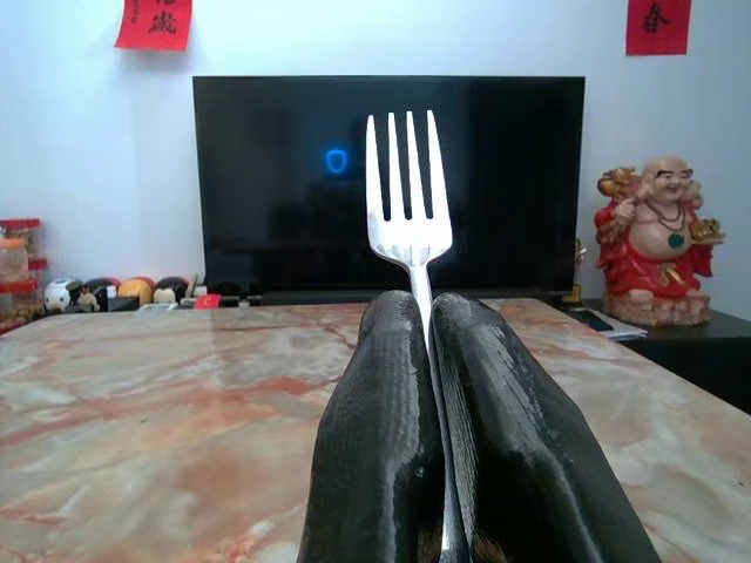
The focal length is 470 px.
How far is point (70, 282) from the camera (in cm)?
141.4
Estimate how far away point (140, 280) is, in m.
1.445
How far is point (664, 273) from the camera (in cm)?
128.9
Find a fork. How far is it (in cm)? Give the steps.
Position in the image: (411, 243)
Edge pixels: (369, 233), (449, 223)
Size in the image = √((449 - 369)² + (233 - 223)²) = 81 px
True size ≈ 2.3 cm
Depth = focal length · true size / size in the image = 470 · 2.3 / 81 = 13.3 cm
